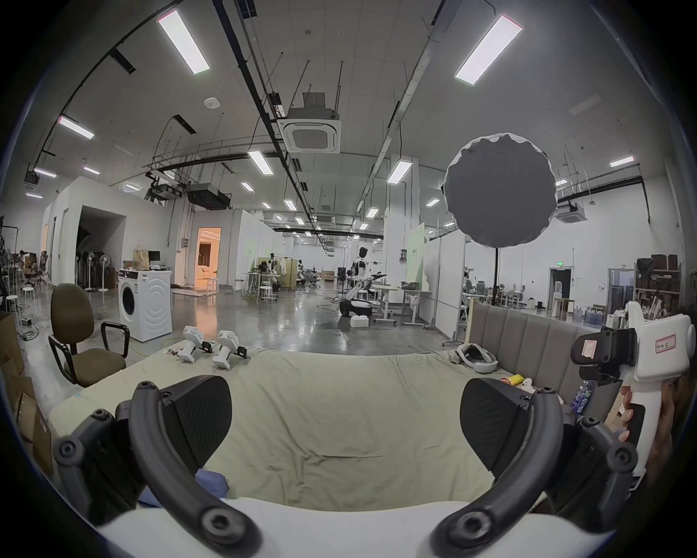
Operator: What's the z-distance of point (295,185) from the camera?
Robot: 6.14 m
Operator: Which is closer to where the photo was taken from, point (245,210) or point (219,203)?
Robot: point (219,203)
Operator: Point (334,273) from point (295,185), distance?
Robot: 3.60 m
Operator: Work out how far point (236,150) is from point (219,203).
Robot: 1.98 m
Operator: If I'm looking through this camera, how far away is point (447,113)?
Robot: 3.67 m
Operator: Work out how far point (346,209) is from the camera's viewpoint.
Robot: 8.42 m
